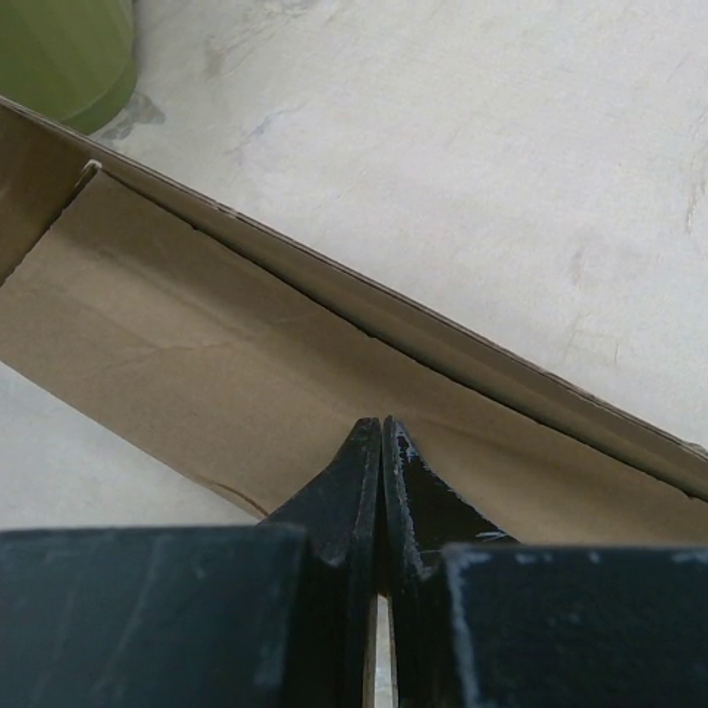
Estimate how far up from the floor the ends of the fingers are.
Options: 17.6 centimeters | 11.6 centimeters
17.6 centimeters

